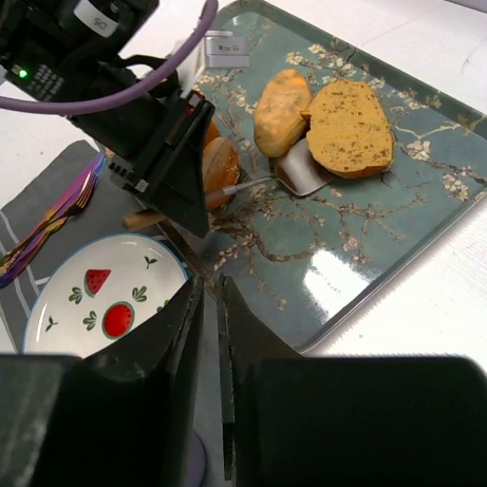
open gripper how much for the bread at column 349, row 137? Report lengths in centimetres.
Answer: 8.0
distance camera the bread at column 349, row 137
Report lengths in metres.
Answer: 0.402
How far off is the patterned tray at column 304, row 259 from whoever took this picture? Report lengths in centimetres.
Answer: 40.0
